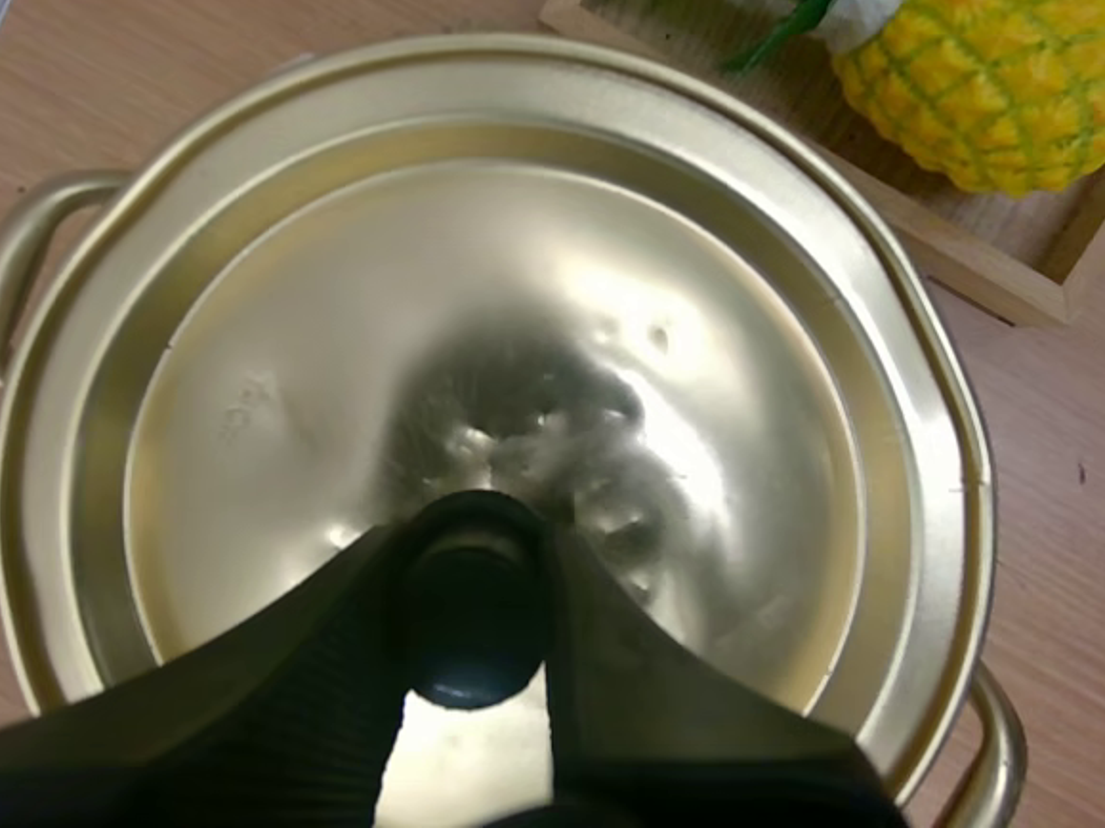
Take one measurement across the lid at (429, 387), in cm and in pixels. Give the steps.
True size ≈ 16.2 cm
Opposite edges: (22, 344), (986, 446)
Size in pixels = sqrt((986 - 22)^2 + (446 - 344)^2) = 969 px
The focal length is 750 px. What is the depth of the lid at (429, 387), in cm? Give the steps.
Distance from the camera = focal length * true size / size in pixels = 750 * 16.2 / 969 = 12.5 cm
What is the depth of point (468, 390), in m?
0.136
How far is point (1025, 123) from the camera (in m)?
0.155
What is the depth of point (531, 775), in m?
0.139
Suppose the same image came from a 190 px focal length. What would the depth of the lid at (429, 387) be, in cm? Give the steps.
Distance from the camera = focal length * true size / size in pixels = 190 * 16.2 / 969 = 3.2 cm
